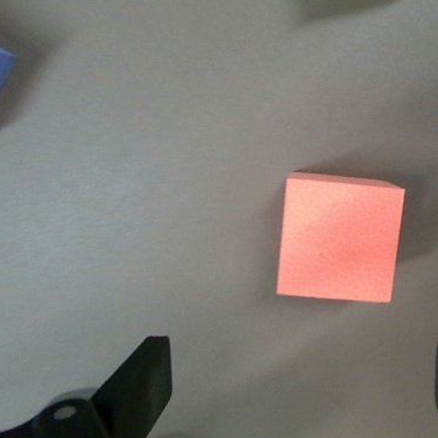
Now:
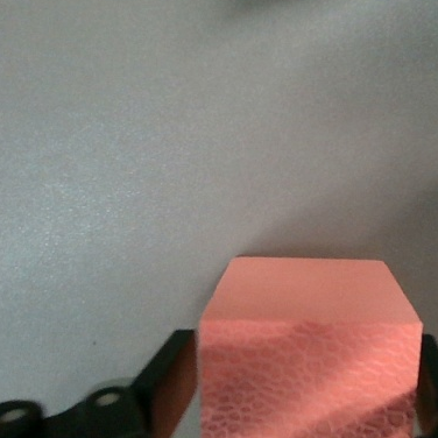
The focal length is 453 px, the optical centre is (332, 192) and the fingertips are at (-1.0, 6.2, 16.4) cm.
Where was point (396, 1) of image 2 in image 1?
[401, 21]
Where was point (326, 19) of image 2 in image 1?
[358, 28]
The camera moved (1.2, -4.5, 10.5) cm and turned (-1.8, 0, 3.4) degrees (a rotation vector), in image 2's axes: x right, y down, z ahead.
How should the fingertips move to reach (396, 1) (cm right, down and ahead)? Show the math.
Same point in image 1: (401, 21)
Lens distortion: small
With the camera's turn undone = (401, 21) rotated by (1.8, 0, -3.4) degrees = (391, 1)
Disparity in x = 391 - 396 = -5 px, too small to triangulate
Depth by eye ≈ 16.5 cm
Right of the camera = (x - centre x) · depth / focal length = (396 - 332) · 16.5 / 453 = 2.3 cm
Down from the camera = (y - centre y) · depth / focal length = (1 - 192) · 16.5 / 453 = -7.0 cm
From the fingertips = (right, down, depth) - fingertips = (2.3, -7.0, 16.5) - (-1.0, 6.2, 16.4) = (3.3, -13.2, 0.1) cm
Between the fingers? no
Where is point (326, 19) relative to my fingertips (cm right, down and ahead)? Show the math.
Same point in image 1: (358, 28)
Lens distortion: small
With the camera's turn undone = (358, 28) rotated by (1.8, 0, -3.4) degrees = (348, 10)
Disparity in x = 348 - 326 = 22 px
Pixels from centre = 348 - 332 = 16 px
Depth = (focal length · move right - pixels from centre · move ahead) / disparity = (453 · 1.2 - 16 · 10.5) / 22 = (543.6 - 168) / 22 = 375.6 / 22 = 17.1 cm
Right of the camera = (x - centre x) · depth / focal length = (326 - 332) · 17.1 / 453 = -0.2 cm
Down from the camera = (y - centre y) · depth / focal length = (19 - 192) · 17.1 / 453 = -6.5 cm
From the fingertips = (right, down, depth) - fingertips = (-0.2, -6.5, 17.1) - (-1.0, 6.2, 16.4) = (0.8, -12.7, 0.7) cm
Between the fingers? no
